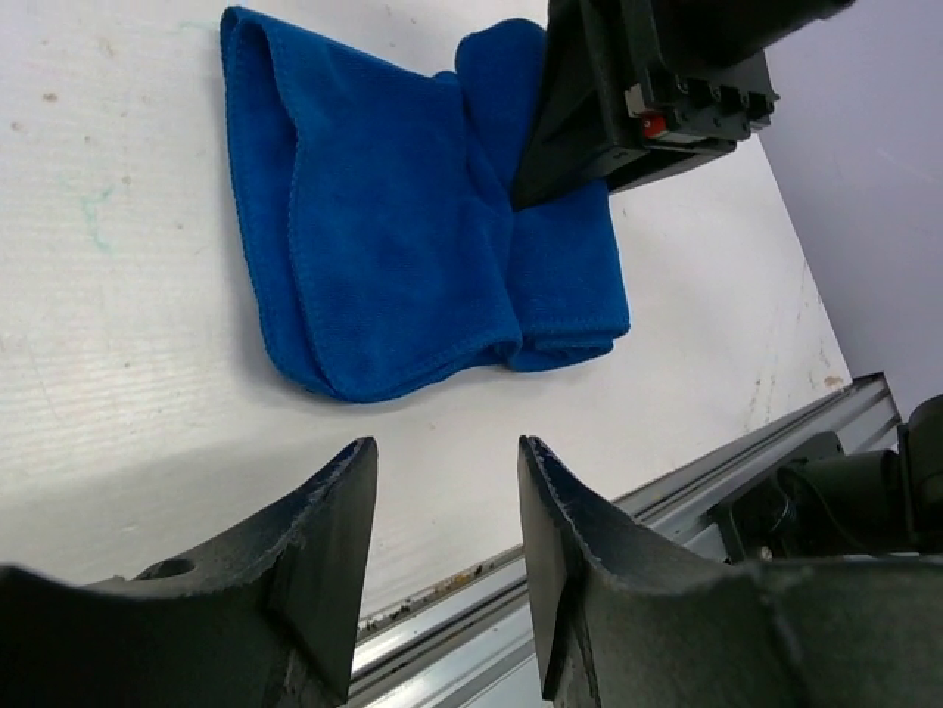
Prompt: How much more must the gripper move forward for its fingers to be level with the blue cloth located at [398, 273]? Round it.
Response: 9 centimeters

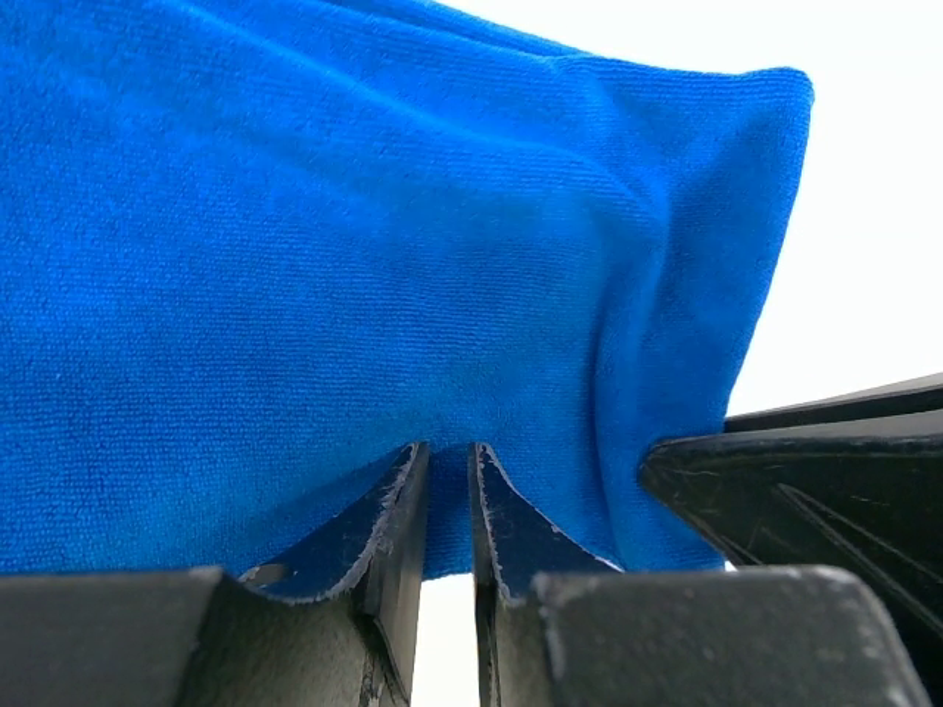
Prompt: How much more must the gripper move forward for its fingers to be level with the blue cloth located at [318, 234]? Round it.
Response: 3 centimeters

